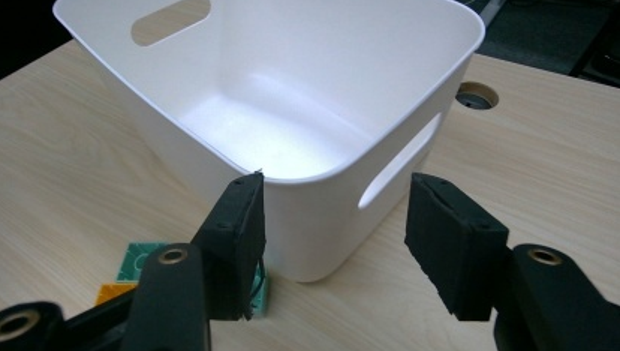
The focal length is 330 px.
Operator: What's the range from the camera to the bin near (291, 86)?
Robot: About 35.5 cm.
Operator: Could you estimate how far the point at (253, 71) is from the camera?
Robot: About 36.5 cm.
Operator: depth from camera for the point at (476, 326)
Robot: About 22.8 cm.
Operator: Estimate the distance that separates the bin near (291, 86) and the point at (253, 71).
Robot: About 4.8 cm.
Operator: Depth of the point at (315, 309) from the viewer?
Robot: About 23.8 cm.
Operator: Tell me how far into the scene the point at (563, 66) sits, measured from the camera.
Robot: About 139.1 cm.
